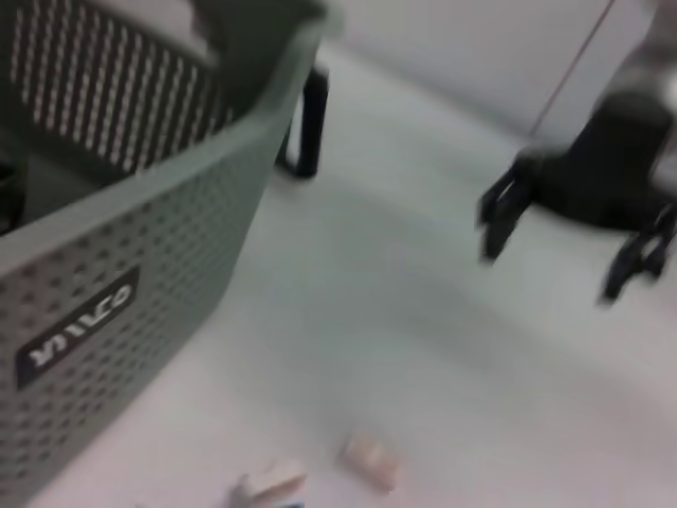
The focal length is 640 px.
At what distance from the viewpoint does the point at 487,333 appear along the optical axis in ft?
1.547

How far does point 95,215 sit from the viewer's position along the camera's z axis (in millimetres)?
187

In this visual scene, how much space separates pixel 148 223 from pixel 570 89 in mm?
714

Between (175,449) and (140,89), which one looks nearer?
(175,449)

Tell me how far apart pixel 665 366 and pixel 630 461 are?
0.440ft

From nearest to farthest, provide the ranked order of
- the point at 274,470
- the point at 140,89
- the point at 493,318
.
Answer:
the point at 274,470 → the point at 140,89 → the point at 493,318

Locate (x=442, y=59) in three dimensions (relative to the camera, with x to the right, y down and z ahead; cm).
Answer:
(14.5, -25.9, 84.7)

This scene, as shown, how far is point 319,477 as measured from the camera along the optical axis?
12.99 inches

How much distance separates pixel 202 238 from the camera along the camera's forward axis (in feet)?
0.956

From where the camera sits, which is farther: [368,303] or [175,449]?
[368,303]

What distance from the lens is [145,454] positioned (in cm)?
30.7

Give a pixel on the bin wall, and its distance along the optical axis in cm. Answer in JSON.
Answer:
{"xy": [128, 212], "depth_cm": 19.8}

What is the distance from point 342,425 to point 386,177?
1.020ft

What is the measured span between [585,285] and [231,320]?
344 mm

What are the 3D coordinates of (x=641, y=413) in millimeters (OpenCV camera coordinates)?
(219, 110, 461)

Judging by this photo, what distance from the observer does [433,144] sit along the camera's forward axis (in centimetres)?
71.7

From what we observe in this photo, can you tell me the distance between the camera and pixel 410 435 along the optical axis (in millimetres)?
372

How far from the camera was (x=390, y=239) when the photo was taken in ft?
1.739
